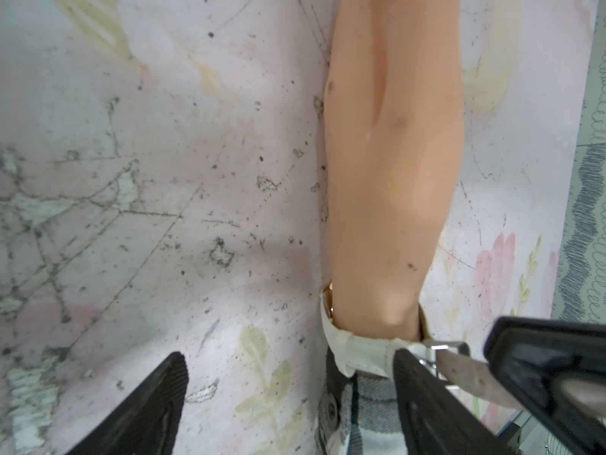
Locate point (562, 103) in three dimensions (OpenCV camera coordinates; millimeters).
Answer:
(354, -159, 366)

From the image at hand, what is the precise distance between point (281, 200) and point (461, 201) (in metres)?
0.188

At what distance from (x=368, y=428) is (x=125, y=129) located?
0.154m

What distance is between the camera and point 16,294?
0.079m

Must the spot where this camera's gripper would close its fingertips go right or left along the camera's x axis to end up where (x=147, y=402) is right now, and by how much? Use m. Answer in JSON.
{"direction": "left", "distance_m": 0.038}

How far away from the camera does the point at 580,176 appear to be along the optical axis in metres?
0.498

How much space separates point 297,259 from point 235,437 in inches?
3.64

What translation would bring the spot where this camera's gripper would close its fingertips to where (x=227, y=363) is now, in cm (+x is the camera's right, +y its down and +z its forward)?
(-3.3, 1.4, 3.0)

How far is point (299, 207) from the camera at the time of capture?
139 millimetres

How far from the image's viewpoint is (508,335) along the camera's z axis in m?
0.082

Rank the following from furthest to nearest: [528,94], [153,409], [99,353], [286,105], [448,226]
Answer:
[528,94], [448,226], [286,105], [99,353], [153,409]

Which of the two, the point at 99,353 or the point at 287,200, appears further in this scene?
the point at 287,200

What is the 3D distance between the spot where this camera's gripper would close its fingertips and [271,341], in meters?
0.046

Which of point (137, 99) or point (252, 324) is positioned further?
point (252, 324)

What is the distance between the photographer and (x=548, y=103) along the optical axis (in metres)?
0.336

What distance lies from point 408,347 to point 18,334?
0.448ft

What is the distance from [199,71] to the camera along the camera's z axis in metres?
0.102

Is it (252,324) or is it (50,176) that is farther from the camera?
(252,324)

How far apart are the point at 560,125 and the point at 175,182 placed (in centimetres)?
50.4

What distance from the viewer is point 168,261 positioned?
10.4cm

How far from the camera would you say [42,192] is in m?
0.079

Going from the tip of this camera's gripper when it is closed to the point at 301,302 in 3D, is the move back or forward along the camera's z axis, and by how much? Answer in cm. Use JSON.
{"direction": "forward", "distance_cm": 5.2}

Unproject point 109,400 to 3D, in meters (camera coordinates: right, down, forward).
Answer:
(-0.077, 0.064, 0.098)

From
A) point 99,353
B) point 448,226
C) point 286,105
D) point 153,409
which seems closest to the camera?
point 153,409

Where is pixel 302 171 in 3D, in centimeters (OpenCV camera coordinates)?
(-0.1, -2.9, 13.7)

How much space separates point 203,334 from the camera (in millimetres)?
117

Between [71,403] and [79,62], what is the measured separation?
114 mm
